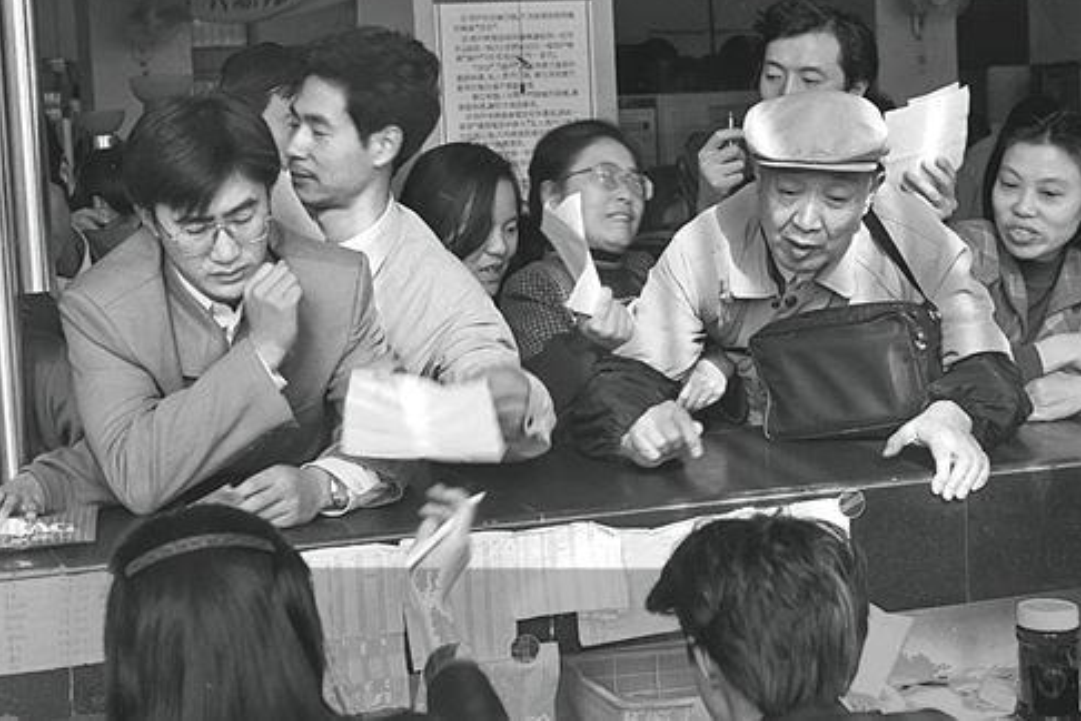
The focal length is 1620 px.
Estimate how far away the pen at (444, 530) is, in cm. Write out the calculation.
Opposite edges: (404, 566), (482, 491)
True size across the view ≈ 10.4 cm
Size in the image = sqrt((482 - 404)^2 + (566 - 491)^2) = 108 px
Distance from the camera = focal length * true size / size in the image = 1620 * 10.4 / 108 = 156.0 cm
